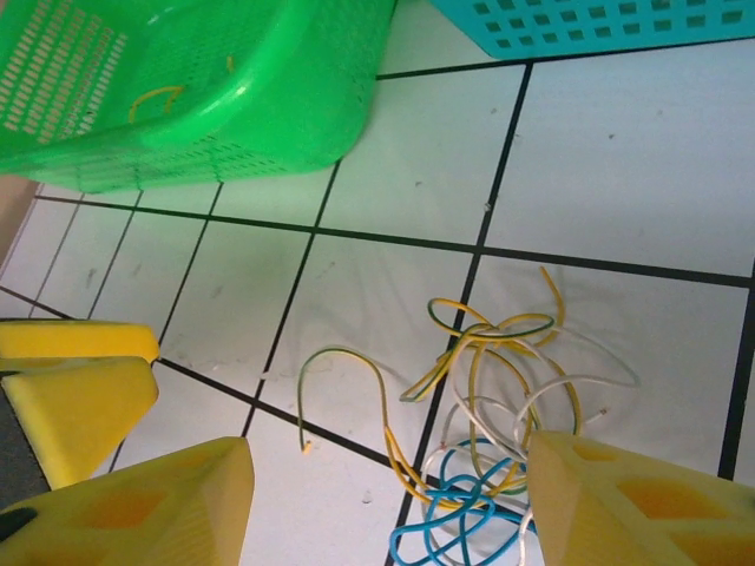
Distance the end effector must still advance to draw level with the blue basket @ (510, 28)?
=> 16.1 cm
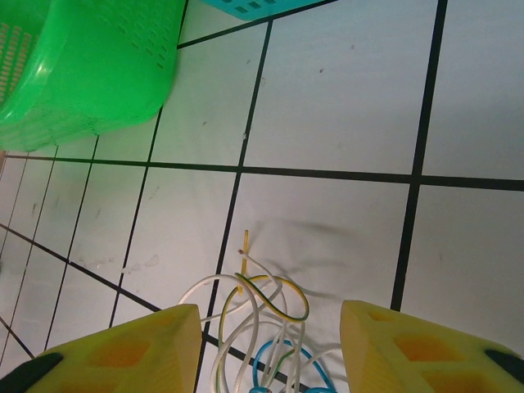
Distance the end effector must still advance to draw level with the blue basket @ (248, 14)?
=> 16.0 cm
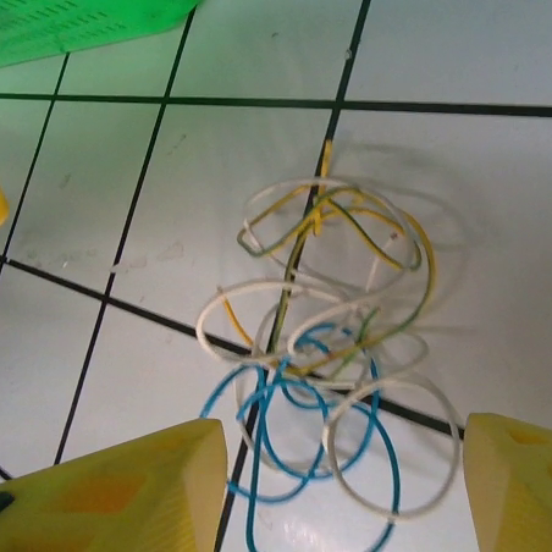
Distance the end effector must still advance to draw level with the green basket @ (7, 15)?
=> 18.0 cm
